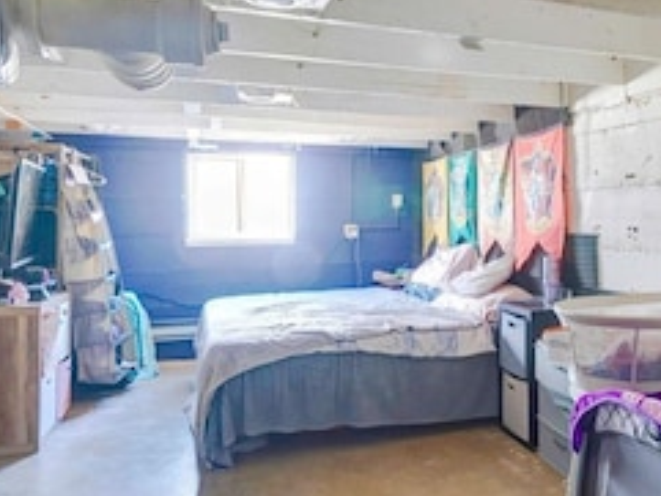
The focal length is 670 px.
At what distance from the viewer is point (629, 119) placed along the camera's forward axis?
3.28 metres

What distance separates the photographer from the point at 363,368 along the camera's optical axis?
3.99 m

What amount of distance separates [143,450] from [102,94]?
6.62 ft

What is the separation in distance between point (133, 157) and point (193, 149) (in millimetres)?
549

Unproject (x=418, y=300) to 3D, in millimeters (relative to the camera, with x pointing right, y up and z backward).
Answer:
(732, -381, -5147)

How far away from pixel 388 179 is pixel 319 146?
0.80 m

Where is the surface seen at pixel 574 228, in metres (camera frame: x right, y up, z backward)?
(1.52, 0.12, -3.86)

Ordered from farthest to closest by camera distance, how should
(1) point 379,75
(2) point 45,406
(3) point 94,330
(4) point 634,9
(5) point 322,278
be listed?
(5) point 322,278 > (3) point 94,330 > (2) point 45,406 > (1) point 379,75 > (4) point 634,9

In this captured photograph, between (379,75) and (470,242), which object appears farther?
(470,242)

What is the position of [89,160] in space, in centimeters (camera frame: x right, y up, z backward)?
(-199, 82, -651)

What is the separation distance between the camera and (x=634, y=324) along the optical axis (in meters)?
1.86

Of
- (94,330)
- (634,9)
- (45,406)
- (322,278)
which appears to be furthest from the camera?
(322,278)

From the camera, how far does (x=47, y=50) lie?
6.52 ft

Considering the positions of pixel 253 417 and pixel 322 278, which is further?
pixel 322 278

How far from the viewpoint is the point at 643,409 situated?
5.00 ft

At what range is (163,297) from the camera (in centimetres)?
716

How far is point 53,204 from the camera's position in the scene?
5654mm

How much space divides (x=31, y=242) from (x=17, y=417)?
1.66 metres

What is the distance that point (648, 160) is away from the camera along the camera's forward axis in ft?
10.2

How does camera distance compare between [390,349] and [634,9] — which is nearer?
[634,9]

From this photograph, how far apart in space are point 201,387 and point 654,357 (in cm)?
259

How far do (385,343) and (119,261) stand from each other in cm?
388

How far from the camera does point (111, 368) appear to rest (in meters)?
5.68
